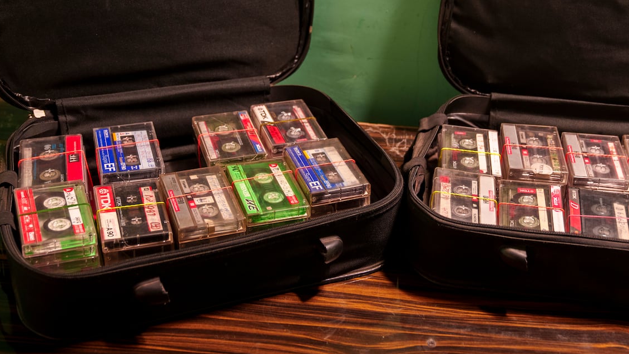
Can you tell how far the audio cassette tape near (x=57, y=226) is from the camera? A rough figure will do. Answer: The depth of the audio cassette tape near (x=57, y=226) is 98 centimeters.
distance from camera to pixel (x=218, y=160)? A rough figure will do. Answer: The distance from the camera to pixel (x=218, y=160) is 112 centimeters.
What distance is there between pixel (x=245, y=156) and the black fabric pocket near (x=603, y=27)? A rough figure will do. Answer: Taking depth into account, pixel (x=245, y=156) and the black fabric pocket near (x=603, y=27) are 44 centimeters apart.
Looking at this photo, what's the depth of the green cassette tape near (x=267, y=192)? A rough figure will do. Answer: From the lens, the green cassette tape near (x=267, y=192) is about 106 centimeters away.
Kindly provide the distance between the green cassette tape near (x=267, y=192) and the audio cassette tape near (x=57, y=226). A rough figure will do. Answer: The estimated distance from the audio cassette tape near (x=57, y=226) to the green cassette tape near (x=267, y=192) is 21 centimeters.
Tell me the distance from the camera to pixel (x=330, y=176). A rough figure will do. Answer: Pixel (x=330, y=176) lies at roughly 107 centimeters from the camera.
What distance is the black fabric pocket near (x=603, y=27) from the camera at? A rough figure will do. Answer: The z-distance from the camera to the black fabric pocket near (x=603, y=27) is 120 centimeters.
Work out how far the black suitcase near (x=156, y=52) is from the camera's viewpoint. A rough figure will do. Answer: The camera's distance to the black suitcase near (x=156, y=52) comes out to 120 centimeters.
